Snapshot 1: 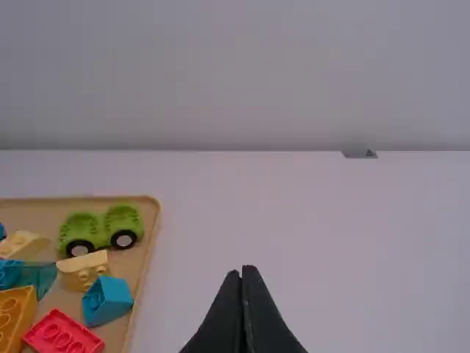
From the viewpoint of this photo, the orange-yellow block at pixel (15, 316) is 25.2 cm away.
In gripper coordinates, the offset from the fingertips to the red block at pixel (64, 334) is 15.3 cm left, 15.6 cm down and 9.1 cm forward.
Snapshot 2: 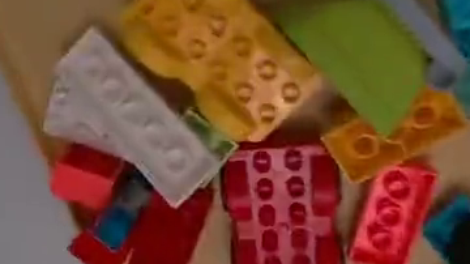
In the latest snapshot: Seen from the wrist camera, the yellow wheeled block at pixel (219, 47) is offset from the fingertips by 0.7 cm right.
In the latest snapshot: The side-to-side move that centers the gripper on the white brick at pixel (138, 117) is 3.4 cm left.
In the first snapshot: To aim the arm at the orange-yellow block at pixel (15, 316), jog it 20.1 cm left and 14.7 cm down.
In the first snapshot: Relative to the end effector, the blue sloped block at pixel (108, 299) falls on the left.
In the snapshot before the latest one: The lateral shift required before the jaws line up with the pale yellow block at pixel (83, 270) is 15.7 cm left.
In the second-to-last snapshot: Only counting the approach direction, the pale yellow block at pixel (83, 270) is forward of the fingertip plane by 14.4 cm.
